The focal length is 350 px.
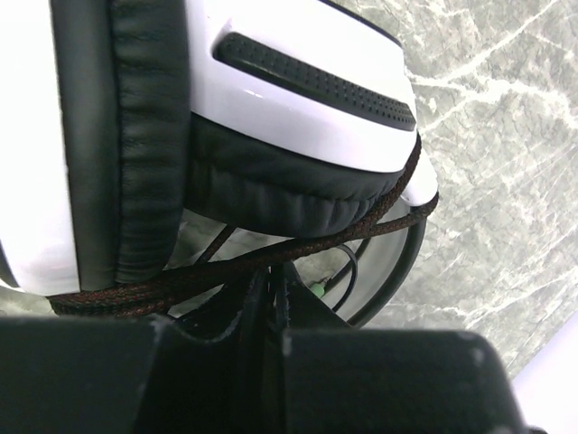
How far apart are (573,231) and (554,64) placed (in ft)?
0.627

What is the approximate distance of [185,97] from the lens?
6.3 centimetres

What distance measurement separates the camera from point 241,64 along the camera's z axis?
0.068 metres

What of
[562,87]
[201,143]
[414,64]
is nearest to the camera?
[201,143]

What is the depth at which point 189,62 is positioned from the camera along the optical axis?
0.062 metres

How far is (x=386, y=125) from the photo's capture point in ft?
0.294

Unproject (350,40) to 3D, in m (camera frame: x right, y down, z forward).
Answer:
(0.016, -0.044, 0.087)

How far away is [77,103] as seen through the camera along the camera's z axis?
0.177 ft

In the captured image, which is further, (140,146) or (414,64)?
(414,64)

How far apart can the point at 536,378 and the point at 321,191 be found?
568mm

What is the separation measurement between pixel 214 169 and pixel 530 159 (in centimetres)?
28.5

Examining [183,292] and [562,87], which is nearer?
[183,292]

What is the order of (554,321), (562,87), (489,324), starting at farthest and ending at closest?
(554,321)
(489,324)
(562,87)

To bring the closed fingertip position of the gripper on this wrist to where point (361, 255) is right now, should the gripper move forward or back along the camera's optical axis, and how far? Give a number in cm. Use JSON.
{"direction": "forward", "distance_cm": 7.1}

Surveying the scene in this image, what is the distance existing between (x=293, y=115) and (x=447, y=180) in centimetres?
19.8

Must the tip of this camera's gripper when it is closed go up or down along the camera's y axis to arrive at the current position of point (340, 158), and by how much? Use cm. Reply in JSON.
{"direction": "up", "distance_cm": 3.2}

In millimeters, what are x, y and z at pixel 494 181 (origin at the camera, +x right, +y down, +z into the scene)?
(155, -28, 263)

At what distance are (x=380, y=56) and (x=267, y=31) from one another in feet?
0.116

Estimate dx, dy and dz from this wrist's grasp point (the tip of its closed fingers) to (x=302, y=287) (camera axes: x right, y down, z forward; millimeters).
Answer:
(10, 2, -44)

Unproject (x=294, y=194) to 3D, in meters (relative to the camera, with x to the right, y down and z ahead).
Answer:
(0.002, -0.006, 0.086)

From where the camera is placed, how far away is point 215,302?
0.091m

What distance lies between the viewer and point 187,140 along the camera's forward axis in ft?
0.221

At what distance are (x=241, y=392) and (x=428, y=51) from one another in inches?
7.79

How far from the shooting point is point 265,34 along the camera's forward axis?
72mm

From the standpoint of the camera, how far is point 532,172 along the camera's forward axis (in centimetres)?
27.8

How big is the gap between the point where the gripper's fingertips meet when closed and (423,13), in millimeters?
150

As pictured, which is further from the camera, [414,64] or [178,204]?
[414,64]
